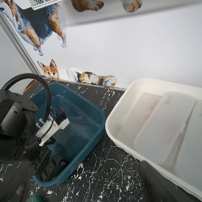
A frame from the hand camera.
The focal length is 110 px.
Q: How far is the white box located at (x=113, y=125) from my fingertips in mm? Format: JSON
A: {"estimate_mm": 249}
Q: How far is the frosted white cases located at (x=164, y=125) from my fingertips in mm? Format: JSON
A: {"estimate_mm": 284}
